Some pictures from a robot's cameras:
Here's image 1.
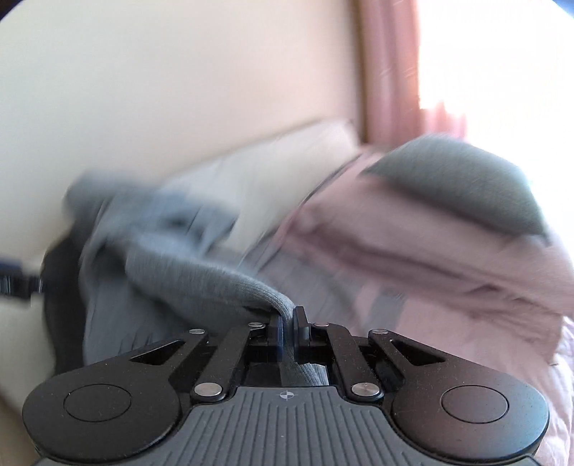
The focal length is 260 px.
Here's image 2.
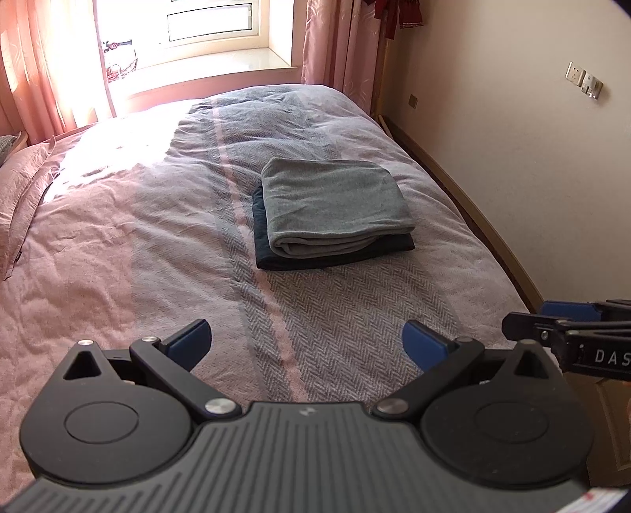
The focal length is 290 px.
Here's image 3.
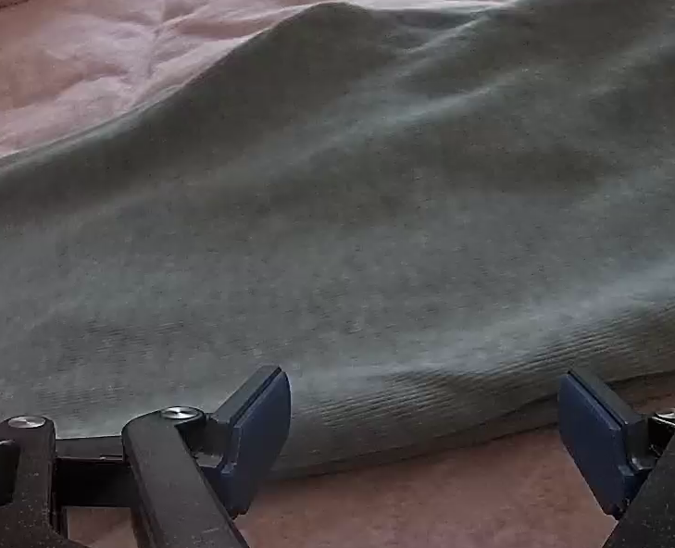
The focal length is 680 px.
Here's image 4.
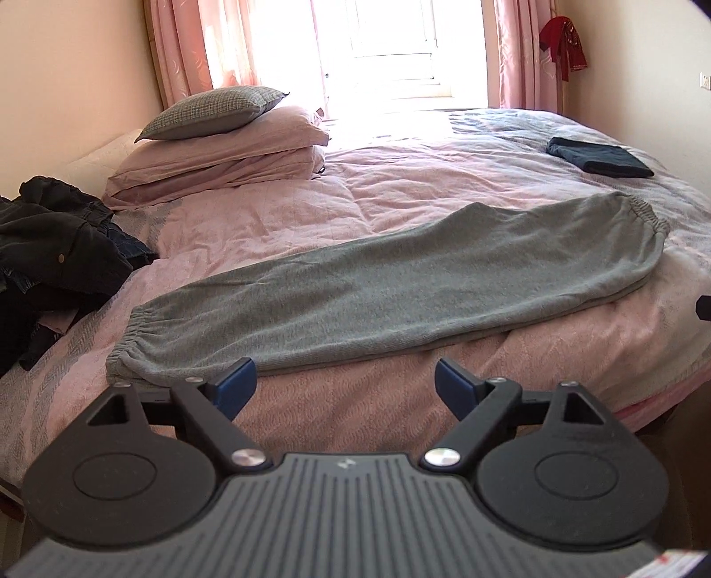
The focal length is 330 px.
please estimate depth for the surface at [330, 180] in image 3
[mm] 275 mm.
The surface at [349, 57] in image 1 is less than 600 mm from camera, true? Nope.
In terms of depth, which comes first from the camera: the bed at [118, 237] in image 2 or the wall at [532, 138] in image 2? The bed.
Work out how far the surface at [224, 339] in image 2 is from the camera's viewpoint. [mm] 457 mm.
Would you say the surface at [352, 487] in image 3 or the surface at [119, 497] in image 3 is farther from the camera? The surface at [352, 487] in image 3.
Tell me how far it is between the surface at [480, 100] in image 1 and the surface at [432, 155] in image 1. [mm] 1083 mm.
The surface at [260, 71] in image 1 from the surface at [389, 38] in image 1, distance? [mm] 933 mm.
